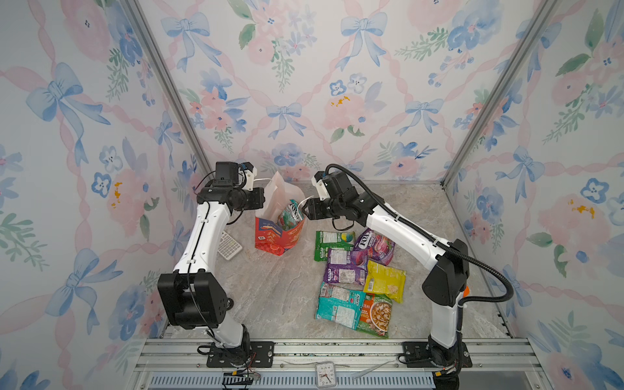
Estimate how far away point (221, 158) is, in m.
1.155
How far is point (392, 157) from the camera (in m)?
1.162
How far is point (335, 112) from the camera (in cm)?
98.6
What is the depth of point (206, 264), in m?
0.458
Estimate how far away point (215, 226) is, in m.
0.519
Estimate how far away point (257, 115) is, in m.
0.993
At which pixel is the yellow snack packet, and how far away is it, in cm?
(379, 276), 88.2 cm
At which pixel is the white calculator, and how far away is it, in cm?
(229, 247), 98.0 cm
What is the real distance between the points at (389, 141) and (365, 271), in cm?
58.7
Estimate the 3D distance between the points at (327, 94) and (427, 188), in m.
0.678
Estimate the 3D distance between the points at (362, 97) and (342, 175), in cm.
47.7
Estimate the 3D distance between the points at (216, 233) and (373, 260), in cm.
62.0
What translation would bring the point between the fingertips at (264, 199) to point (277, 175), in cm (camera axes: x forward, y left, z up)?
5.2, -3.9, 8.8
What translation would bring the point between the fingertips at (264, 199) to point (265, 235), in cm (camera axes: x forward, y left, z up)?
4.0, 0.3, -12.9
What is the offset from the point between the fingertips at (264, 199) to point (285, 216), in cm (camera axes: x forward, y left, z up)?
11.6, -6.0, -6.6
